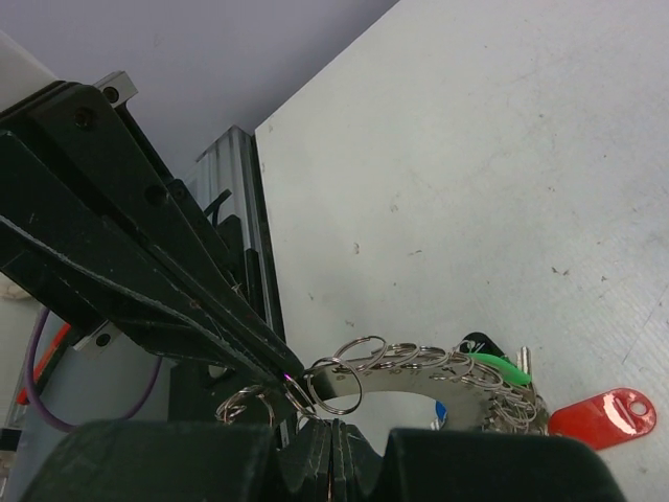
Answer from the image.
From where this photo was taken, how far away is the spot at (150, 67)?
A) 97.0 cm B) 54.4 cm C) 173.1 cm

B

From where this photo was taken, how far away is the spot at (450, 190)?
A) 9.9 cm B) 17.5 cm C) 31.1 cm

C

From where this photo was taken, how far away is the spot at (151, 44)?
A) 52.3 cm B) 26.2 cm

A

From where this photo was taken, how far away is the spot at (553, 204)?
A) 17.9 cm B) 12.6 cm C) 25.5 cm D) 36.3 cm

C

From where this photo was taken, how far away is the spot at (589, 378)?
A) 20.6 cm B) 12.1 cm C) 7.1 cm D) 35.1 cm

A

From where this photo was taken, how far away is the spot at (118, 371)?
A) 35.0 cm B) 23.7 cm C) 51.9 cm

C

